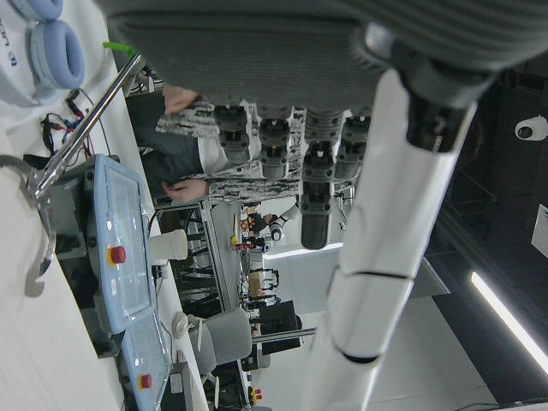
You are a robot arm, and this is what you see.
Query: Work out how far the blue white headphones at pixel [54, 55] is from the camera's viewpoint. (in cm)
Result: 54.2
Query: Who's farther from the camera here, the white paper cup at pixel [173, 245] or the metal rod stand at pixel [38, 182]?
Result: white paper cup
